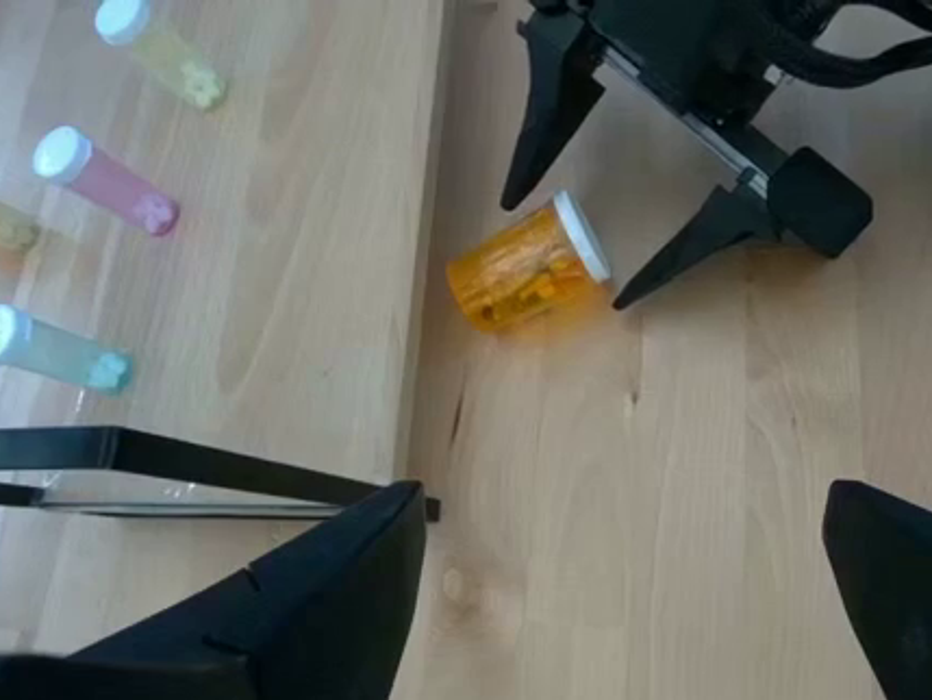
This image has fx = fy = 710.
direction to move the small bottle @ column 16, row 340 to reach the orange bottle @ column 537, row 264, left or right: right
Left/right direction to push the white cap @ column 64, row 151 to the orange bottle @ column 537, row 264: right.
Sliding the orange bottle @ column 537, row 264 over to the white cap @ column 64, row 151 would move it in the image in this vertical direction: up.
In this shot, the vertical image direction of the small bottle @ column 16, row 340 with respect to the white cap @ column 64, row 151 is down.
